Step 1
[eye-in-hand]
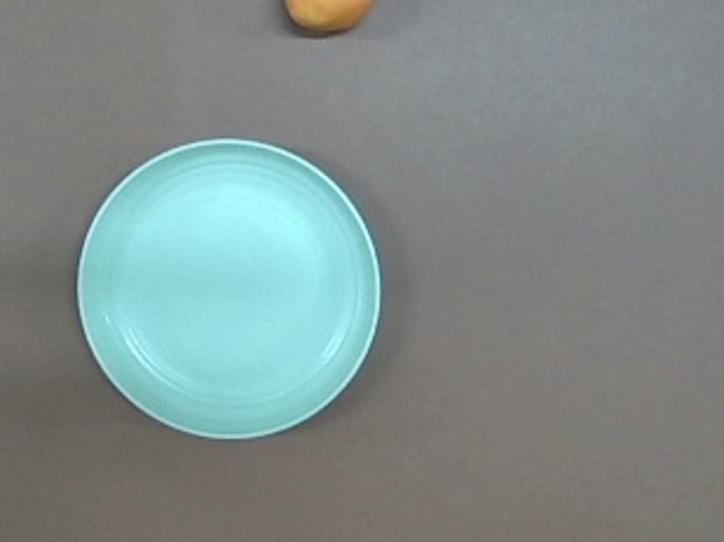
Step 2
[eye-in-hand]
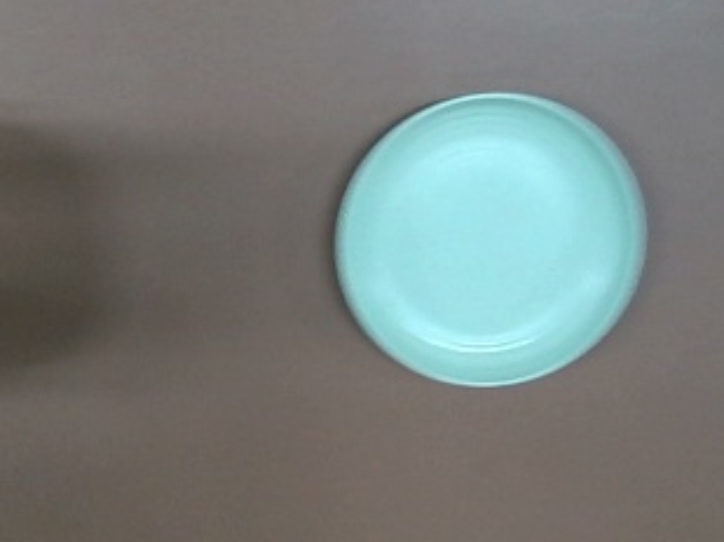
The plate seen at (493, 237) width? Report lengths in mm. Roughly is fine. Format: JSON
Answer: {"result_mm": 206}
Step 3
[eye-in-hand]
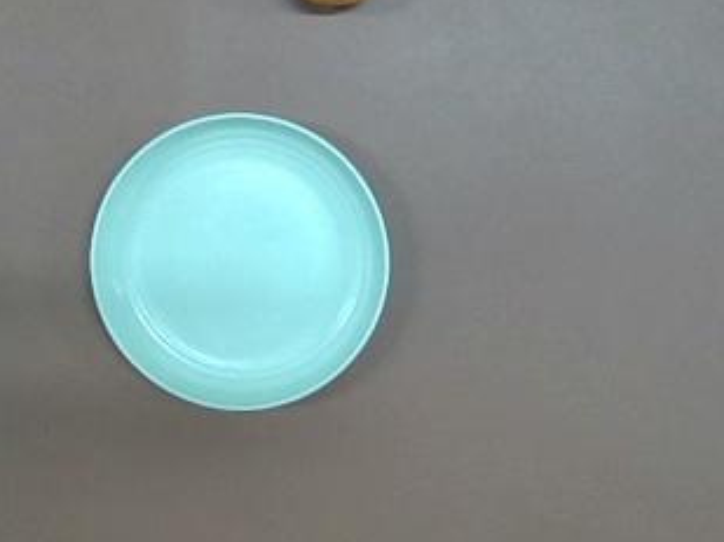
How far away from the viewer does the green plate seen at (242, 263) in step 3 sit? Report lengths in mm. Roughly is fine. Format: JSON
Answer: {"result_mm": 614}
